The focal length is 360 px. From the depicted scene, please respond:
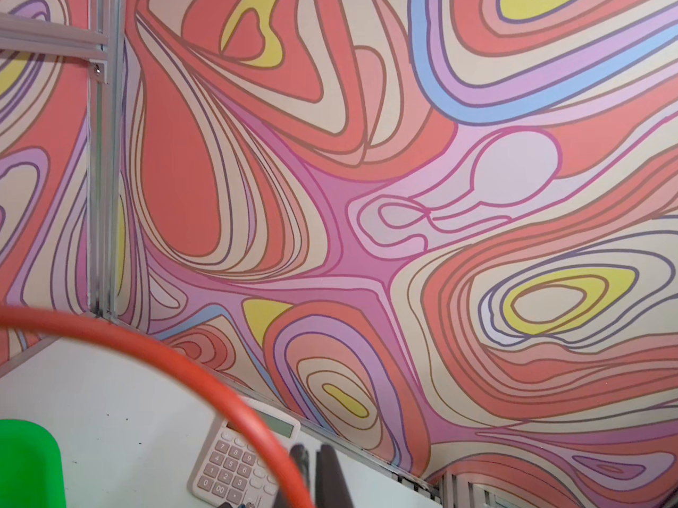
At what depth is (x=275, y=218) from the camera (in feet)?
1.795

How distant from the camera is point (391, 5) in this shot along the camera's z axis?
1.387 feet

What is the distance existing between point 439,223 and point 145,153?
47.2cm

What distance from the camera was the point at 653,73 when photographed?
396 millimetres

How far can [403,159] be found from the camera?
47.5cm

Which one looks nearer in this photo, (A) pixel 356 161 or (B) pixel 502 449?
(A) pixel 356 161

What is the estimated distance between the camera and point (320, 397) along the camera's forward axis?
0.658 m

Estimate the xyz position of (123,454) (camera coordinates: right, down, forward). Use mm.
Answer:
(-307, 265, 471)

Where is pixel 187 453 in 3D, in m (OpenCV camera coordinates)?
(-0.227, 0.278, 0.504)

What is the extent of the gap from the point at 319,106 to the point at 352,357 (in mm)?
374

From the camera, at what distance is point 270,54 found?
1.540 feet

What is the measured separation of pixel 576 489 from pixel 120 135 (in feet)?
3.022

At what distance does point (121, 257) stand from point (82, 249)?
0.066 metres

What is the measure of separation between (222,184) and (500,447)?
605mm

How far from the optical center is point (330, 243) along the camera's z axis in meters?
0.540

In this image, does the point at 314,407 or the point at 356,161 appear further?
the point at 314,407

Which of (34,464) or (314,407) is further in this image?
(314,407)

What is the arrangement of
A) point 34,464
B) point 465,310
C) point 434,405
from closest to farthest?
point 34,464, point 465,310, point 434,405

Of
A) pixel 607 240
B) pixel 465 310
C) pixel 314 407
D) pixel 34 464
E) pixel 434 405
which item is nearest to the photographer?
pixel 34 464

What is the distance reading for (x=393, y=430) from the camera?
0.643m

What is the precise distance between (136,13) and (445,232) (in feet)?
1.714

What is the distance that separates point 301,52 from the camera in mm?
460

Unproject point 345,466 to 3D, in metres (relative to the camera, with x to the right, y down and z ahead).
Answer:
(0.009, 0.330, 0.583)
